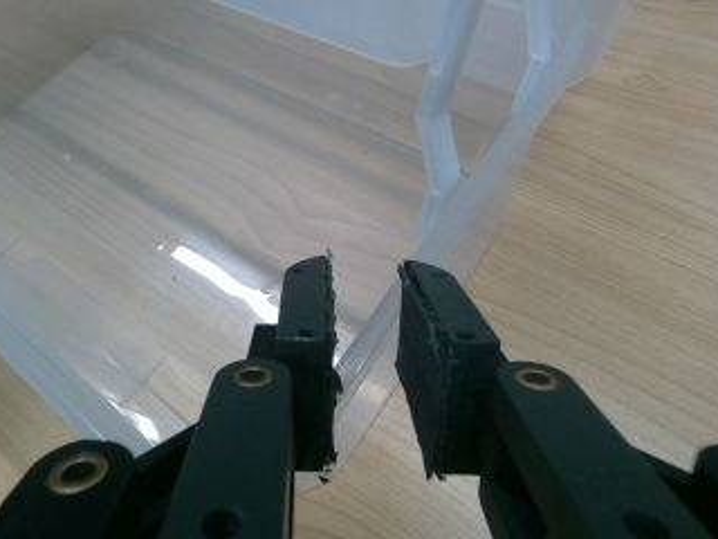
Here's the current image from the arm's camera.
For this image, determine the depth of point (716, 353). ~20.0 centimeters
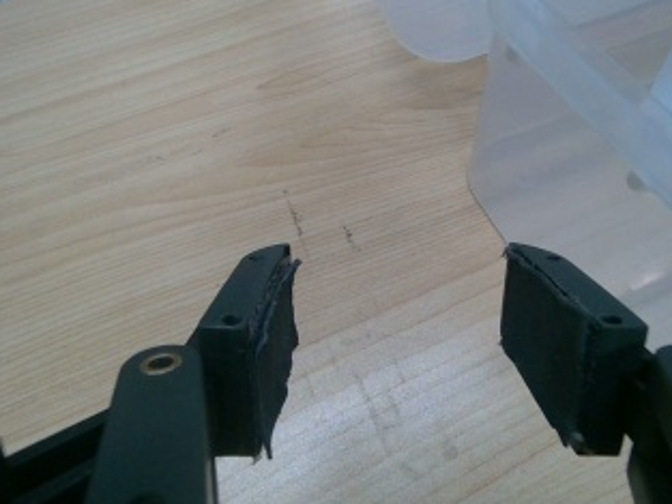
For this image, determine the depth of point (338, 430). ~17.8 centimeters
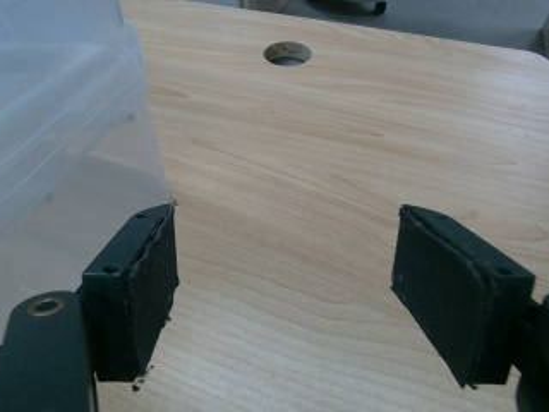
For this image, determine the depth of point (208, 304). ~21.2 centimeters
